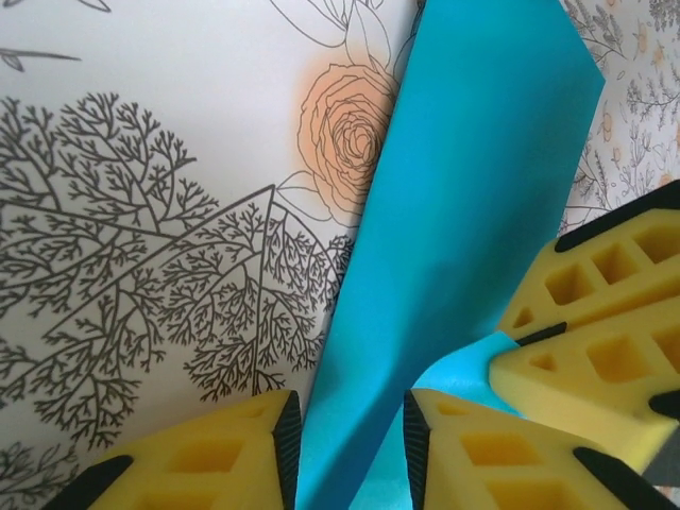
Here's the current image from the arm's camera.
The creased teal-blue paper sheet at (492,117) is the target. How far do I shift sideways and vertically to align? 47 millimeters to the right and 54 millimeters up.
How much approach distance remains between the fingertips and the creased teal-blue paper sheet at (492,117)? About 73 millimeters along the axis.
